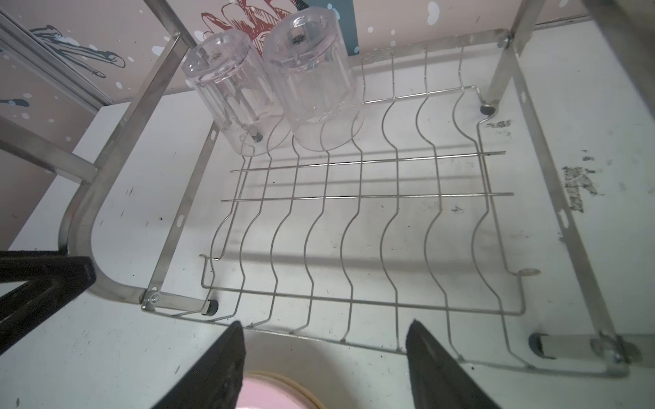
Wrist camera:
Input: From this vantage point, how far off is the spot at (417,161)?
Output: 26.1 cm
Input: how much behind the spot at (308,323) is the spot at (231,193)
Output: 9.4 cm
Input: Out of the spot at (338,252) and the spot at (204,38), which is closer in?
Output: the spot at (338,252)
